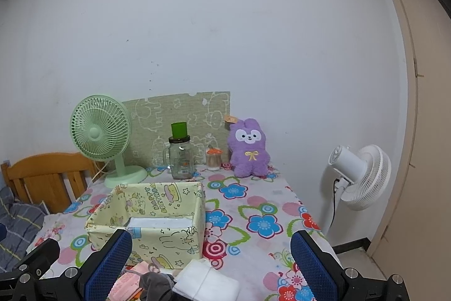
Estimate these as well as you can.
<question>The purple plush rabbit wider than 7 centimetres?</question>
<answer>Yes.</answer>
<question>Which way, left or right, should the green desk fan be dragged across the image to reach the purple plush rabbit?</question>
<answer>Right.</answer>
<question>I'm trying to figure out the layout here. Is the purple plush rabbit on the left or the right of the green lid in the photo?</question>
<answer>Right.</answer>
